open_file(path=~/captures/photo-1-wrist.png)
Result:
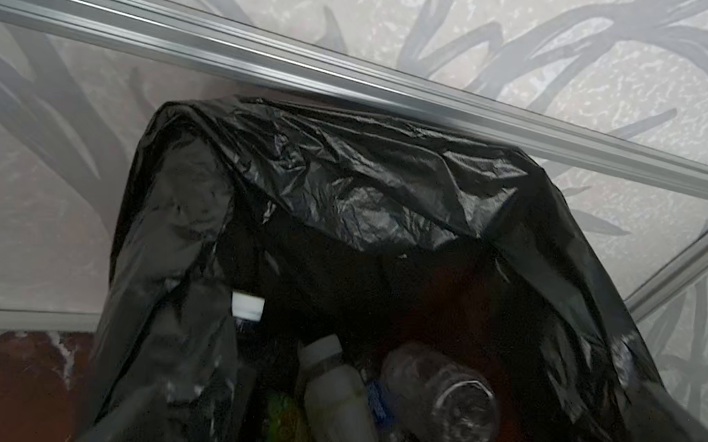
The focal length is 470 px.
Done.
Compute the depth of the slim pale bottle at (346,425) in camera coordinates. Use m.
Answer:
~0.395 m
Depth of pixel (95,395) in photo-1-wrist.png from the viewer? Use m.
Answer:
~0.190 m
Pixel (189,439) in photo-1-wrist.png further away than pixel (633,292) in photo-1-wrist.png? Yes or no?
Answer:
no
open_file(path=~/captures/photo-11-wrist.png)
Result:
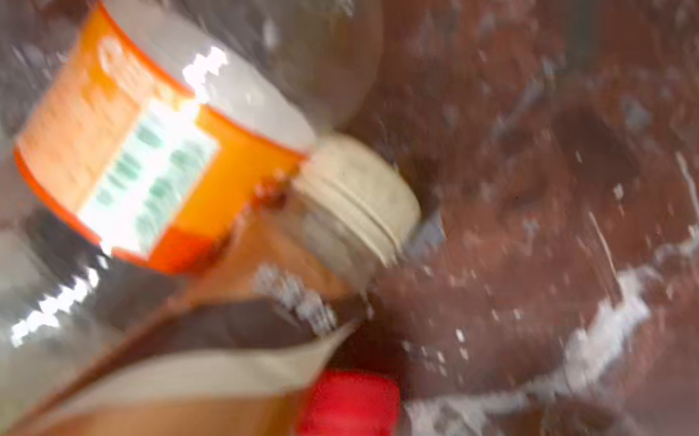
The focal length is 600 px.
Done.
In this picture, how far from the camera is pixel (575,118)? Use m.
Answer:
~0.167 m
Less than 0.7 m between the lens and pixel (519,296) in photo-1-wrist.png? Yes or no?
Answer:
yes
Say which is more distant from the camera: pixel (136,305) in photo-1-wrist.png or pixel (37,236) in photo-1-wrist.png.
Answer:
pixel (37,236) in photo-1-wrist.png
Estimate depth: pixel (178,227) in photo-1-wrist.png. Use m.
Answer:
~0.232 m
